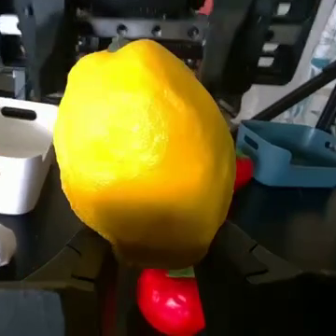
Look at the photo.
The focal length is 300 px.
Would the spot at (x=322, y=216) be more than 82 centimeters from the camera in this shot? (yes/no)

no

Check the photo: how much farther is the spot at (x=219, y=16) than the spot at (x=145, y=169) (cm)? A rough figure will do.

about 8 centimeters

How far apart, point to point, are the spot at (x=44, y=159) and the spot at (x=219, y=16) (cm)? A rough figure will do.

about 28 centimeters

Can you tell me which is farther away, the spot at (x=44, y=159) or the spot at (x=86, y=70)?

the spot at (x=44, y=159)

